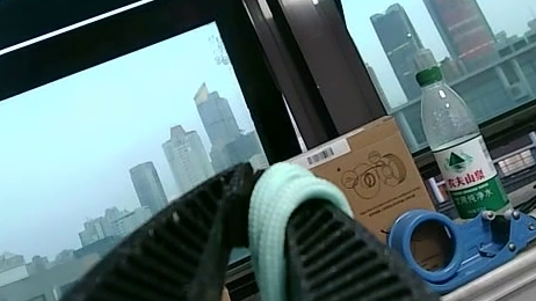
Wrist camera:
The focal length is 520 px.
[request] To centre the plastic bottle at (473, 186) in the photo, should the camera be panned right or left?
[reply] right
[request] Would someone who claims the cardboard box at (368, 161) lies right of the image centre be mistaken?
[reply] no
